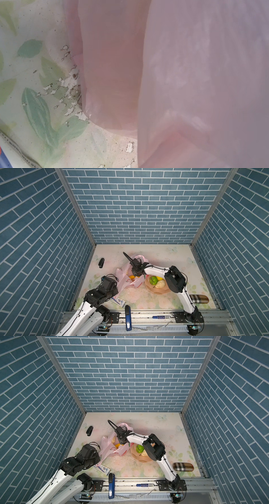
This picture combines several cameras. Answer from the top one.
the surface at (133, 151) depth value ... 23.6 cm
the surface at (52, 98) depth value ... 18.7 cm
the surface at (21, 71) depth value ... 17.2 cm
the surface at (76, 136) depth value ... 19.8 cm
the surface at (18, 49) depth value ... 17.3 cm
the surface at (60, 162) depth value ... 18.6 cm
